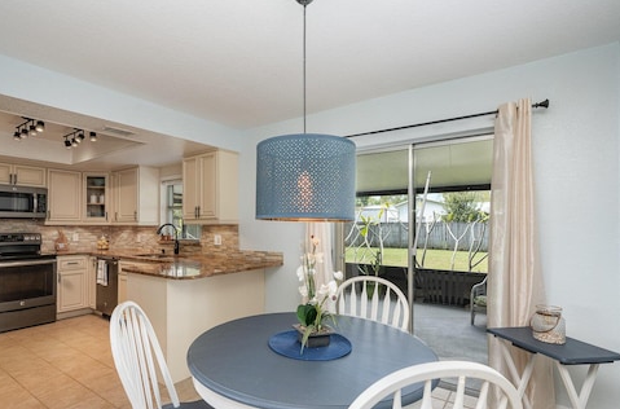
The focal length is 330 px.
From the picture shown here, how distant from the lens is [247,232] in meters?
3.90

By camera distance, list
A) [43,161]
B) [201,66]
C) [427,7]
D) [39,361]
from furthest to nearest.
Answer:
[43,161], [39,361], [201,66], [427,7]

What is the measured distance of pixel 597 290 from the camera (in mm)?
2252

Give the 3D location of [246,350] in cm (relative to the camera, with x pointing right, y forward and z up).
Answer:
(-30, 145, -67)

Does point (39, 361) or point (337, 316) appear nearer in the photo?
point (337, 316)

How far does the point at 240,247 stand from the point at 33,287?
2.74 meters

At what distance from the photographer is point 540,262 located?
236 centimetres

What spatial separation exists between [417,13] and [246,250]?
2.85 metres

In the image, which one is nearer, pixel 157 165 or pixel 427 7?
pixel 427 7

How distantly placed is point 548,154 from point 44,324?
18.4 feet

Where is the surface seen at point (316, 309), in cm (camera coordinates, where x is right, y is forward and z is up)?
(2, 150, -49)

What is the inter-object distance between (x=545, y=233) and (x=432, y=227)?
0.84 meters

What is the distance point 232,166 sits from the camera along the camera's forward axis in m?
3.93

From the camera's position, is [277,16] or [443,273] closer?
[277,16]

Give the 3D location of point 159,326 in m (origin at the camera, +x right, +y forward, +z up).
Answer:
(-1.27, 2.61, -1.03)

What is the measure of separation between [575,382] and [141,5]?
3439 mm

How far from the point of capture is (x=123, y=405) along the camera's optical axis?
2225 mm

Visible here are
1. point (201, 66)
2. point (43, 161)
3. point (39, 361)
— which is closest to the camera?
point (201, 66)

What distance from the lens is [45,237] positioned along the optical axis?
453cm

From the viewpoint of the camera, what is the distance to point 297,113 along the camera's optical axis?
3.47 m

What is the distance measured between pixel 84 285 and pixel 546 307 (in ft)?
17.3

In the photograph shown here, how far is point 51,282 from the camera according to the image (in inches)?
159

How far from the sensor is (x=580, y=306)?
7.49ft
